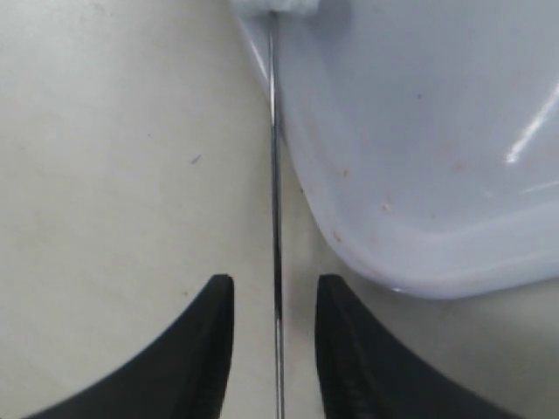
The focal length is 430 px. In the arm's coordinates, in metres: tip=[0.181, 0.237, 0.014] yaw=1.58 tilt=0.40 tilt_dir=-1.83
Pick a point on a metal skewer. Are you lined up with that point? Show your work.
Metal skewer: pixel (275, 175)
Spot straight below the gripper: (299, 275)
Gap right in the picture ≈ -0.009 m
Gap up in the picture ≈ 0.032 m
Picture right, in the arm's axes = (cos(yaw), sin(yaw)) = (cos(1.58), sin(1.58)) = (-0.009, 1.000)
Picture up, in the arm's axes = (-sin(yaw), cos(yaw)) = (-1.000, -0.009)
Move = gap right × picture right + gap up × picture up = -0.009 × (-0.009, 1.000) + 0.032 × (-1.000, -0.009) = (-0.032, -0.009) m
Goal = tip + move = (0.181, 0.237) + (-0.032, -0.009) = (0.149, 0.228) m
Length of the move = √((-0.032)² + (-0.009)²) = 0.033 m
Lined up (within 0.02 m)? 0.033 ≥ 0.02, so no
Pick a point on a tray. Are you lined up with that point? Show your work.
Tray: pixel (419, 130)
Spot straight below the gripper: (299, 275)
Gap right in the picture ≈ 0.032 m
Gap up in the picture ≈ 0.049 m
Picture right, in the arm's axes = (cos(yaw), sin(yaw)) = (cos(1.58), sin(1.58)) = (-0.009, 1.000)
Picture up, in the arm's axes = (-sin(yaw), cos(yaw)) = (-1.000, -0.009)
Move = gap right × picture right + gap up × picture up = 0.032 × (-0.009, 1.000) + 0.049 × (-1.000, -0.009) = (-0.049, 0.032) m
Goal = tip + move = (0.181, 0.237) + (-0.049, 0.032) = (0.132, 0.269) m
Length of the move = √((-0.049)² + 0.032²) = 0.059 m
Lined up (within 0.02 m)? 0.059 ≥ 0.02, so no
